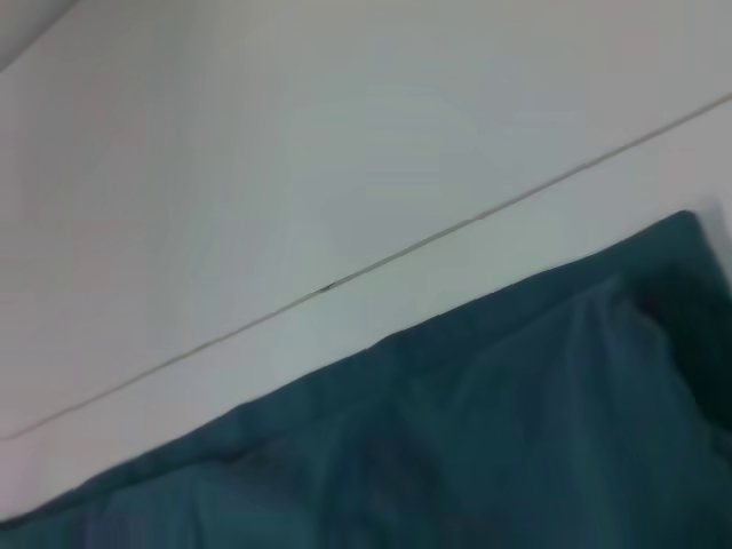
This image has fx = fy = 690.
* **far object the blue shirt @ (459, 446) vs point (293, 85):** Point (293, 85).
* **point (114, 236) vs point (488, 273) farther:** Point (114, 236).
* **point (710, 477)–the blue shirt @ (459, 446) distance:** 10.4 cm.
